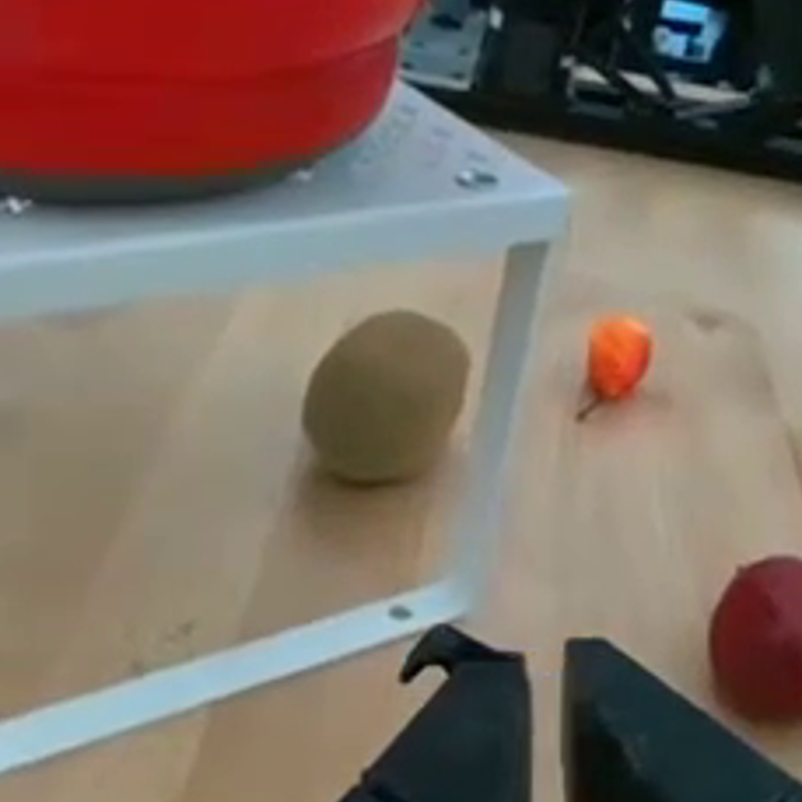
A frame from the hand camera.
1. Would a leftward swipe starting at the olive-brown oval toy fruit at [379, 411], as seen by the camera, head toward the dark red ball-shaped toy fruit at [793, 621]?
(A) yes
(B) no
(B)
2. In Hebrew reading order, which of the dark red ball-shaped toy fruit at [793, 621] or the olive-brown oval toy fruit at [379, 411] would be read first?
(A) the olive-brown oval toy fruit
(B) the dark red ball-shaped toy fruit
(B)
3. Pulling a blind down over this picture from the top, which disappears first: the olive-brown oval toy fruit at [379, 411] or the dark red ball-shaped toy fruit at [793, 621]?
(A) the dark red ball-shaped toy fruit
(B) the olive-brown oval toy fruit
(B)
